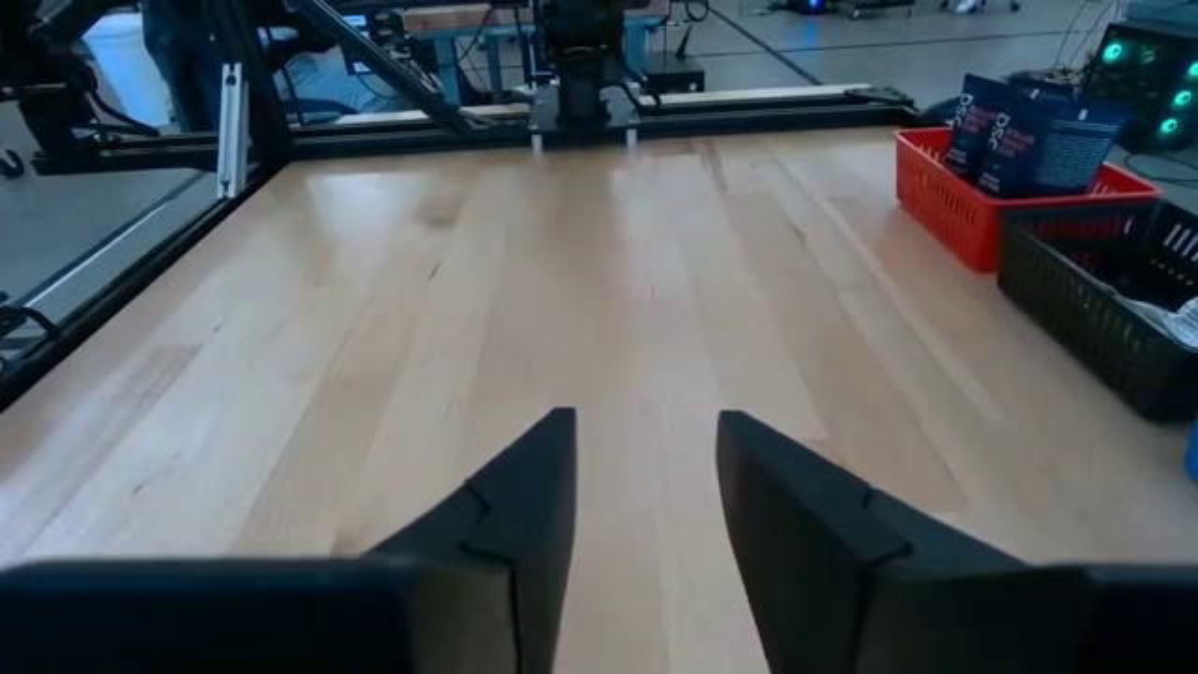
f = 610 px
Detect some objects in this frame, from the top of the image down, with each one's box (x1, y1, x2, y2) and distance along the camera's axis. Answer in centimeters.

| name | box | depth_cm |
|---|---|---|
| black device with green lights | [1082, 21, 1198, 152] | 266.4 |
| dark blue snack bag | [943, 75, 1009, 182] | 45.3 |
| dark blue snack bag | [977, 97, 1127, 198] | 40.3 |
| red plastic basket | [895, 127, 1161, 273] | 41.8 |
| black plastic basket | [998, 202, 1198, 421] | 32.7 |

